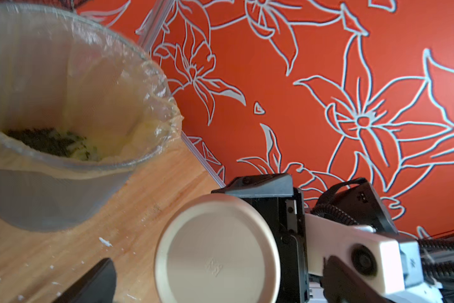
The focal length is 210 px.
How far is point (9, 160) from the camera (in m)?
0.202
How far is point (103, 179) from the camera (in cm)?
30.5
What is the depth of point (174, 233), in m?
0.144
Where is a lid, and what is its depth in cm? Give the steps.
Location: (217, 256)
Edges: (154, 267), (279, 267)
Size in pixels = 279 - 154 = 125 px
True size ~ 8.0 cm
Depth = focal length * true size / size in pixels = 210 * 8.0 / 125 = 13.4 cm
